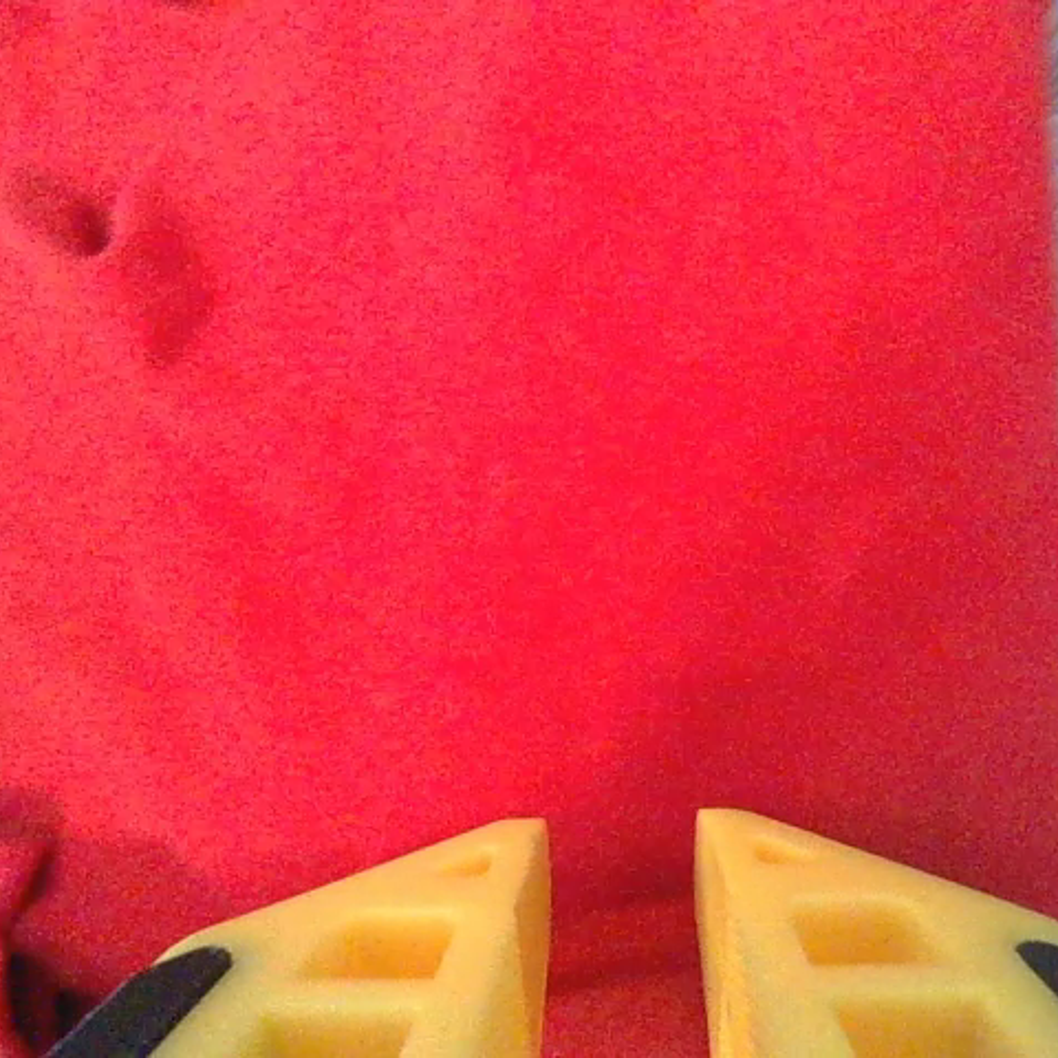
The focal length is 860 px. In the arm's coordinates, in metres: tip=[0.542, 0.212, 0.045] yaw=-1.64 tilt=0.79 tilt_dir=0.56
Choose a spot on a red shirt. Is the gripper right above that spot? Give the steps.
Red shirt: pixel (523, 441)
Where the gripper would land: (681, 834)
Offset right in the image ≈ -0.021 m
Offset up in the image ≈ 0.052 m
Image right, in the arm's axes = (cos(yaw), sin(yaw)) = (cos(-1.64), sin(-1.64)) = (-0.069, -0.998)
Image up, in the arm's axes = (-sin(yaw), cos(yaw)) = (0.998, -0.069)
Move = offset right * image right + offset up * image up = -0.021 * (-0.069, -0.998) + 0.052 * (0.998, -0.069) = (0.053, 0.017) m
New position = tip + move = (0.542, 0.212) + (0.053, 0.017) = (0.595, 0.229) m
Length of the move = sqrt(0.053^2 + 0.017^2) = 0.056 m
Lined up (within 0.02 m)? 0.056 >= 0.02, so no
